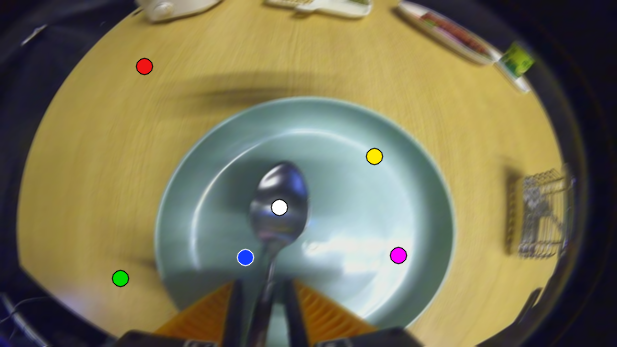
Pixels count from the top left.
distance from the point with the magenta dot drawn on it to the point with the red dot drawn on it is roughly 0.344 metres
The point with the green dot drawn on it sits 0.119 metres from the camera.
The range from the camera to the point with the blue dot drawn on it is 0.131 metres.
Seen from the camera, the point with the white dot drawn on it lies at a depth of 0.133 metres.
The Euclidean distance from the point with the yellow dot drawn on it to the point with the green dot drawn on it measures 0.242 metres.
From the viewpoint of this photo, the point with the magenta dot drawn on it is 0.140 metres away.
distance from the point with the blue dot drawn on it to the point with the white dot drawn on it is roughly 0.044 metres
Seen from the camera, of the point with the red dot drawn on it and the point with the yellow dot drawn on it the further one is the point with the red dot drawn on it.
